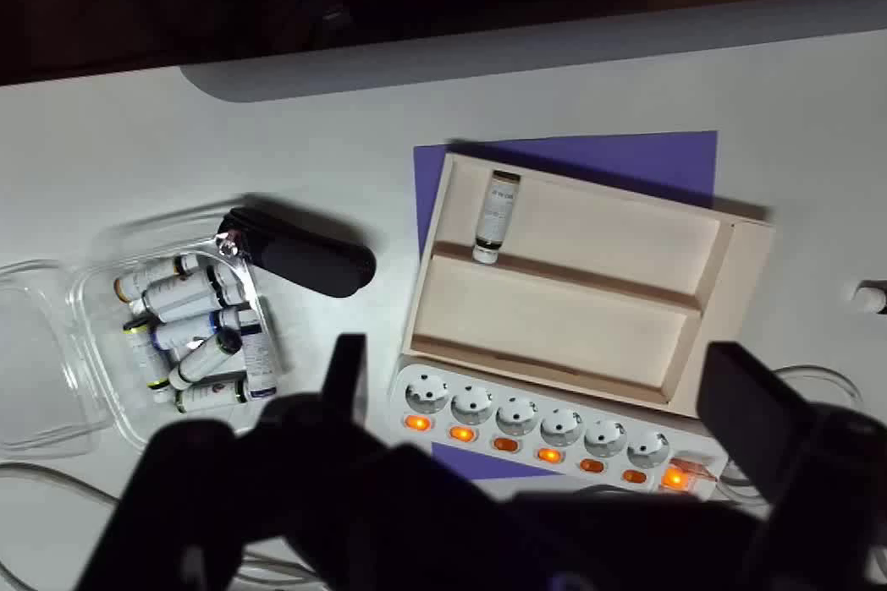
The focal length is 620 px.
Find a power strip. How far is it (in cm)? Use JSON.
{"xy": [622, 445], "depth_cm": 56.8}
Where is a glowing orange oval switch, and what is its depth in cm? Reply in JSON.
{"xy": [415, 423], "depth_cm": 55.6}
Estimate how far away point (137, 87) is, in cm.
51.1
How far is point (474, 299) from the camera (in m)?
0.559
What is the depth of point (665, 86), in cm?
51.5
